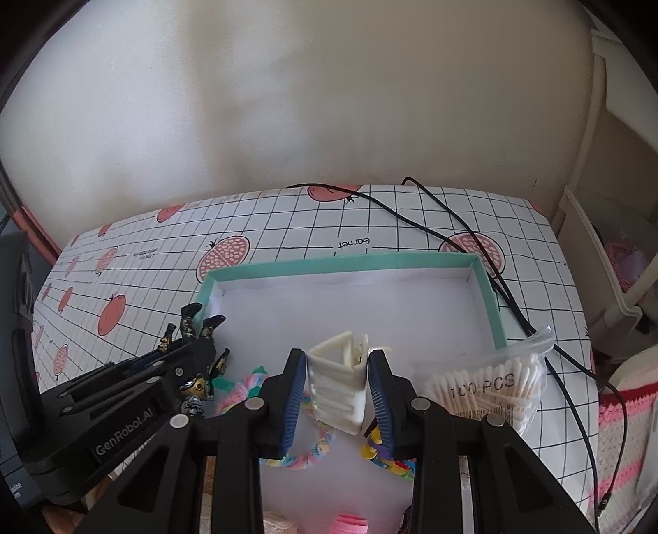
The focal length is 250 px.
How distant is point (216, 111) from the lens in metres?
0.278

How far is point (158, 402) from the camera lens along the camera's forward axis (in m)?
0.085

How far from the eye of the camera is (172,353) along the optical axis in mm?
129

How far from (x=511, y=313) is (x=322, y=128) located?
0.313 meters

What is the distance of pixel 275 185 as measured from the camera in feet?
1.260

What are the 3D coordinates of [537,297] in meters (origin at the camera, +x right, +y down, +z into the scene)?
(0.179, 0.007, 0.169)

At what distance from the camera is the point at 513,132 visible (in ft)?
0.734

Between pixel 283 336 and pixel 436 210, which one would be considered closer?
pixel 283 336

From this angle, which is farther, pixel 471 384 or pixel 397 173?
pixel 397 173

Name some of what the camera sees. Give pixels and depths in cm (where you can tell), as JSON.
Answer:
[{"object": "cream shelf", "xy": [596, 247]}, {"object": "box", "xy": [341, 263], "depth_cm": 19.3}, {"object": "pastel braided hair tie", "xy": [304, 452]}, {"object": "black cable", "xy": [460, 219]}]

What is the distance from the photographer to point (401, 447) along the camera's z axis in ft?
0.204

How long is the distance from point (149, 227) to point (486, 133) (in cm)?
53.9

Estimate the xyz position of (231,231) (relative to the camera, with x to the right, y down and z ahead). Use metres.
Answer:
(-0.122, -0.069, 0.281)

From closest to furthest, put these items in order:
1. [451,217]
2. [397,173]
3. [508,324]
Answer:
[508,324] → [451,217] → [397,173]

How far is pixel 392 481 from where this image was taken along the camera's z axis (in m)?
0.120

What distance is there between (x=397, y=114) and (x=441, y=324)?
0.262 meters

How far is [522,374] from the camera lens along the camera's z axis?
3.77 inches

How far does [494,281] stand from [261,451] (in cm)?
20.7
